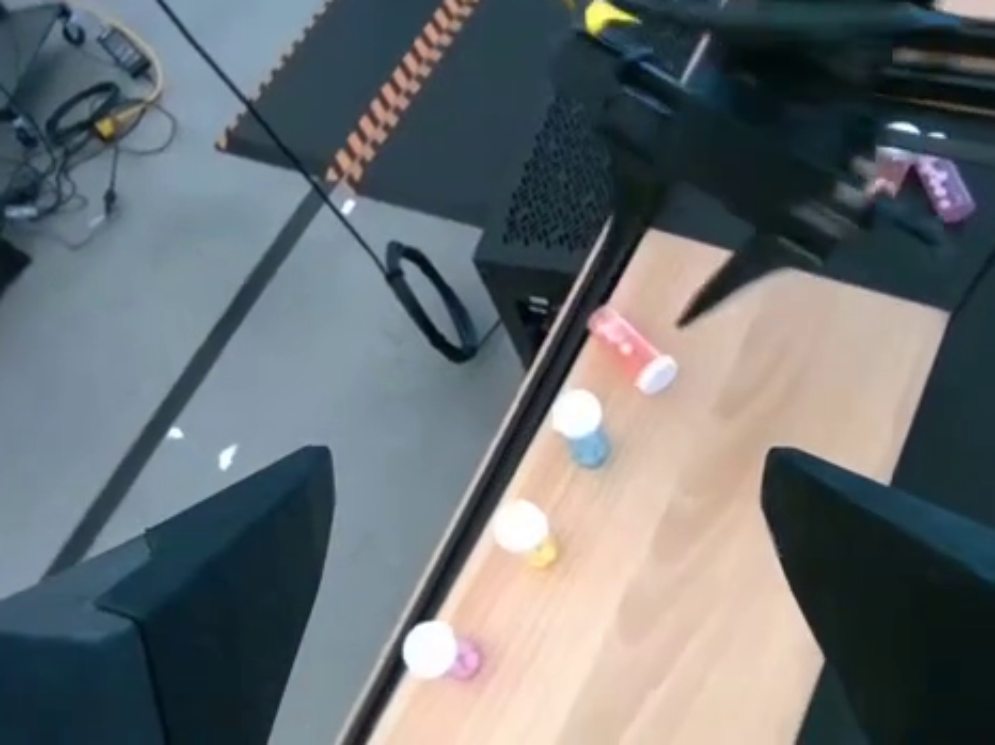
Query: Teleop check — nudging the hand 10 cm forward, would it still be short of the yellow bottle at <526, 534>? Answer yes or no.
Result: Yes
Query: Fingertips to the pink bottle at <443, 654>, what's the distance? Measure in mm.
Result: 266 mm
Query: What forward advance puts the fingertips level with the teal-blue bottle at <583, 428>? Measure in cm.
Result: 24.9 cm
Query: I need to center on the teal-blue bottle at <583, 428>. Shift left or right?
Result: Right
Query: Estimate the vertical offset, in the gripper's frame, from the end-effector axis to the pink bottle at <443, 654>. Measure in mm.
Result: Down 196 mm
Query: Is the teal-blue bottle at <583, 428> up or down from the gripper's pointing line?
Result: Down
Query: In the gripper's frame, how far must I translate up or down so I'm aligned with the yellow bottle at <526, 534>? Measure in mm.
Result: Down 149 mm
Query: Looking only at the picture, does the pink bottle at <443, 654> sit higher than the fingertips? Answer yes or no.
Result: No
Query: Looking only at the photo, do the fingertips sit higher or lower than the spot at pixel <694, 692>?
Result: Higher
